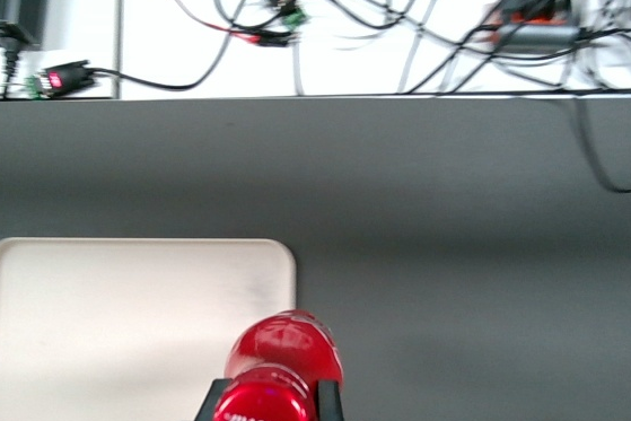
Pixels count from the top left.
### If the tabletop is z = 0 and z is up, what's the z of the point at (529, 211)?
Measured up from the tabletop, the point at (529, 211) is at 0.00 m.

